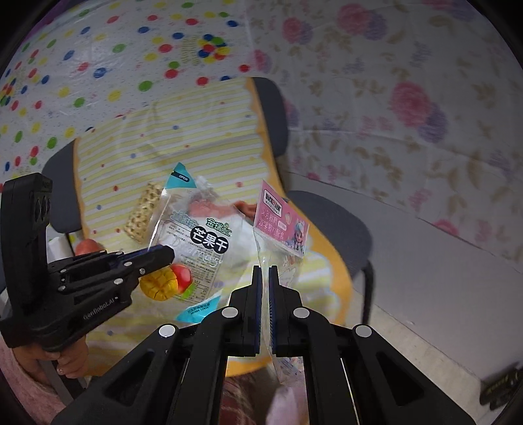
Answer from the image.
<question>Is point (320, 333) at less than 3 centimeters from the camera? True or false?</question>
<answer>False</answer>
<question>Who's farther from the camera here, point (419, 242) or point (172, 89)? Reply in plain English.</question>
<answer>Point (172, 89) is more distant.</answer>
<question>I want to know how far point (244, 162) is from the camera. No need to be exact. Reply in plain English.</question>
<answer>51 centimeters, roughly.</answer>
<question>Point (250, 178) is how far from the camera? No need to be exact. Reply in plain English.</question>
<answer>Approximately 51 centimeters.</answer>
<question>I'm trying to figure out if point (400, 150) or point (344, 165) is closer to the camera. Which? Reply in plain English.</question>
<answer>Going with point (400, 150).</answer>
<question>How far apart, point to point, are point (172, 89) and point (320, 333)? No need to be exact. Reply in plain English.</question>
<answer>It comes to 81 centimeters.</answer>
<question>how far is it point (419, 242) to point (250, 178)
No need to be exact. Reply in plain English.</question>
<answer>They're about 48 centimeters apart.</answer>
